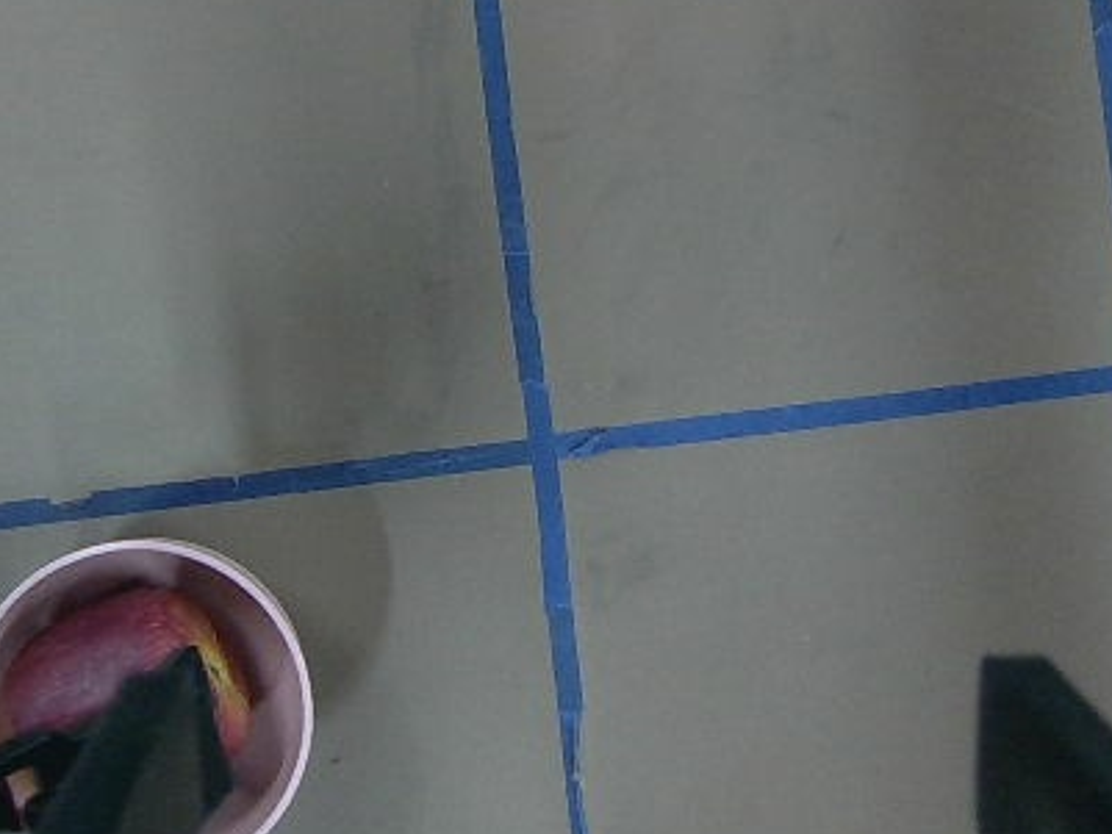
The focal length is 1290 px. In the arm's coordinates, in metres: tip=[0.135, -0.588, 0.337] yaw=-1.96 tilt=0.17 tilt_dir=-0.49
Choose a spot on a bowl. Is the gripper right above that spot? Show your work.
Bowl: at (245, 613)
Spot straight below the gripper: (509, 439)
Offset right in the image ≈ -0.100 m
Offset up in the image ≈ -0.060 m
Image right, in the arm's axes = (cos(yaw), sin(yaw)) = (cos(-1.96), sin(-1.96)) = (-0.379, -0.925)
Image up, in the arm's axes = (-sin(yaw), cos(yaw)) = (0.925, -0.379)
Move = offset right · image right + offset up · image up = -0.100 · (-0.379, -0.925) + (-0.060) · (0.925, -0.379) = (-0.018, 0.115) m
Target = tip + move = (0.135, -0.588) + (-0.018, 0.115) = (0.117, -0.473) m
Length of the move = √((-0.018)² + 0.115²) = 0.116 m
Lined up (within 0.02 m)? 0.116 ≥ 0.02, so no
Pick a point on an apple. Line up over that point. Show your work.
Apple: at (62, 682)
Spot straight below the gripper: (509, 439)
Offset right in the image ≈ -0.160 m
Offset up in the image ≈ -0.077 m
Image right, in the arm's axes = (cos(yaw), sin(yaw)) = (cos(-1.96), sin(-1.96)) = (-0.379, -0.925)
Image up, in the arm's axes = (-sin(yaw), cos(yaw)) = (0.925, -0.379)
Move = offset right · image right + offset up · image up = -0.160 · (-0.379, -0.925) + (-0.077) · (0.925, -0.379) = (-0.011, 0.177) m
Target = tip + move = (0.135, -0.588) + (-0.011, 0.177) = (0.124, -0.411) m
Length of the move = √((-0.011)² + 0.177²) = 0.177 m
Lined up to begin with (within 0.02 m)? 0.177 ≥ 0.02, so no
